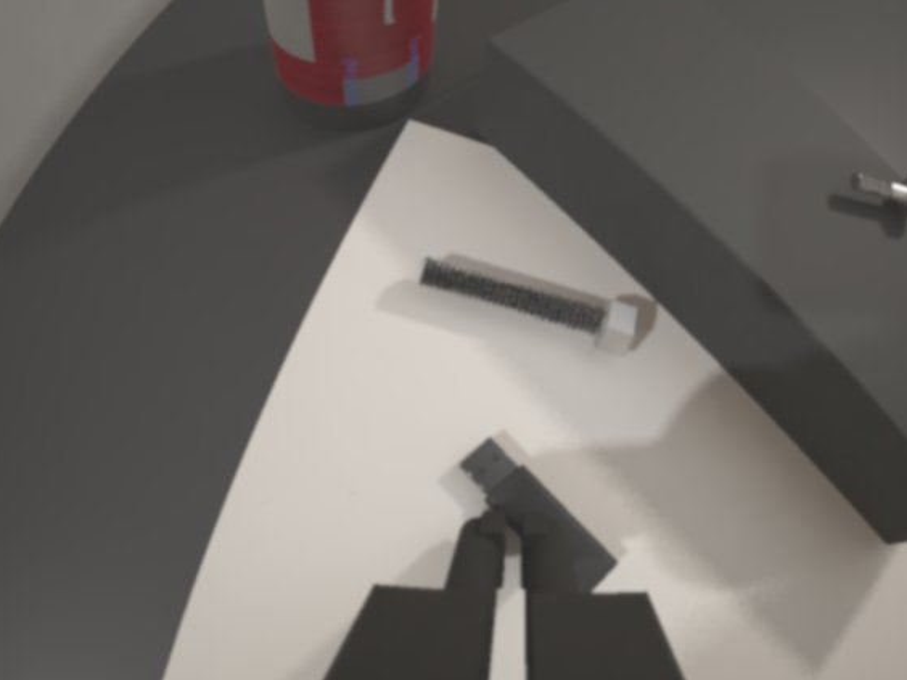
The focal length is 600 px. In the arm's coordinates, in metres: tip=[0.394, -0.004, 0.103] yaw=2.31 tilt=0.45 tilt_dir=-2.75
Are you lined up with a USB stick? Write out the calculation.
USB stick: at (533, 495)
Where the gripper would land: (509, 539)
Error right in the image ≈ 0.006 m
Error up in the image ≈ 0.012 m
Image right, in the arm's axes = (cos(yaw), sin(yaw)) = (cos(2.31), sin(2.31)) = (-0.674, 0.739)
Image up, in the arm's axes = (-sin(yaw), cos(yaw)) = (-0.739, -0.674)
Move = error right × image right + error up × image up = 0.006 × (-0.674, 0.739) + 0.012 × (-0.739, -0.674) = (-0.013, -0.004) m
Goal = tip + move = (0.394, -0.004) + (-0.013, -0.004) = (0.381, -0.008) m
Distance to move = √((-0.013)² + (-0.004)²) = 0.014 m
Lined up (within 0.02 m)? 0.014 < 0.02, so yes
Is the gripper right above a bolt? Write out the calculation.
Bolt: at (570, 314)
Where the gripper would land: (509, 539)
Error right in the image ≈ 0.015 m
Error up in the image ≈ 0.067 m
Image right, in the arm's axes = (cos(yaw), sin(yaw)) = (cos(2.31), sin(2.31)) = (-0.674, 0.739)
Image up, in the arm's axes = (-sin(yaw), cos(yaw)) = (-0.739, -0.674)
Move = error right × image right + error up × image up = 0.015 × (-0.674, 0.739) + 0.067 × (-0.739, -0.674) = (-0.060, -0.034) m
Goal = tip + move = (0.394, -0.004) + (-0.060, -0.034) = (0.334, -0.038) m
Distance to move = √((-0.060)² + (-0.034)²) = 0.069 m
Lined up (within 0.02 m)? 0.069 ≥ 0.02, so no
